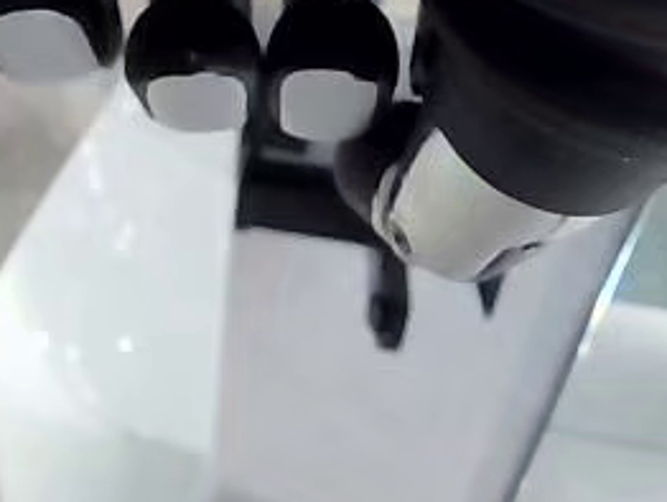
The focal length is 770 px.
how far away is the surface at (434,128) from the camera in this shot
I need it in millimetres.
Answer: Approx. 93 millimeters.
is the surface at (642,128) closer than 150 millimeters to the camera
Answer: Yes.
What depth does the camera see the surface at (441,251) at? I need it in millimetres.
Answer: Approx. 109 millimeters.
